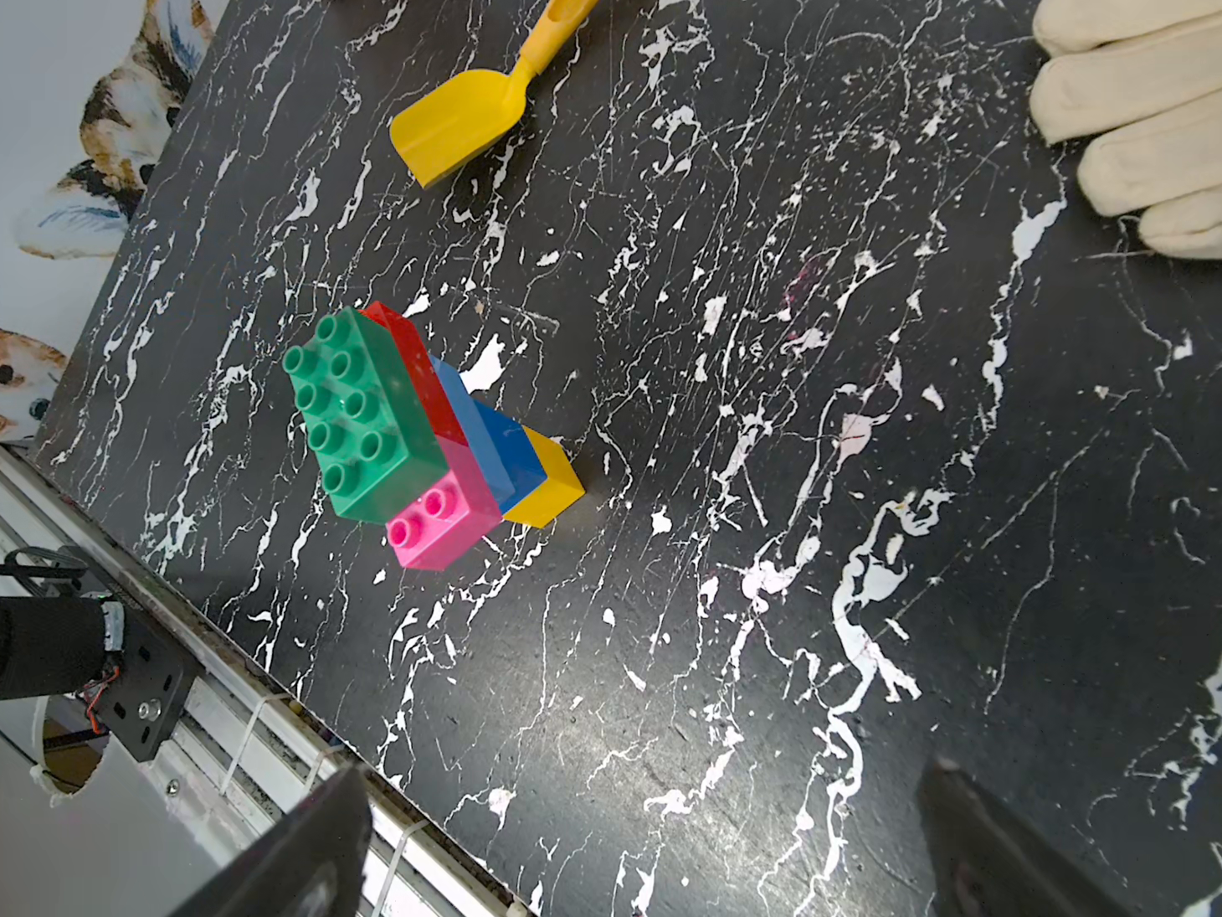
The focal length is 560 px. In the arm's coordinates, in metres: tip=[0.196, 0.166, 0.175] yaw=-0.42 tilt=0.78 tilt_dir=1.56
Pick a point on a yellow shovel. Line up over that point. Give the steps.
Yellow shovel: at (469, 110)
Going straight down, the gripper lands at: (794, 692)
Error right in the image ≈ -0.186 m
Error up in the image ≈ 0.326 m
Image right, in the arm's axes = (cos(yaw), sin(yaw)) = (cos(-0.42), sin(-0.42)) = (0.913, -0.408)
Image up, in the arm's axes = (-sin(yaw), cos(yaw)) = (0.408, 0.913)
Move = error right · image right + error up · image up = -0.186 · (0.913, -0.408) + 0.326 · (0.408, 0.913) = (-0.037, 0.374) m
Goal = tip + move = (0.196, 0.166) + (-0.037, 0.374) = (0.159, 0.540) m
Distance to move = √((-0.037)² + 0.374²) = 0.376 m
Lined up already (within 0.02 m)? 0.376 ≥ 0.02, so no
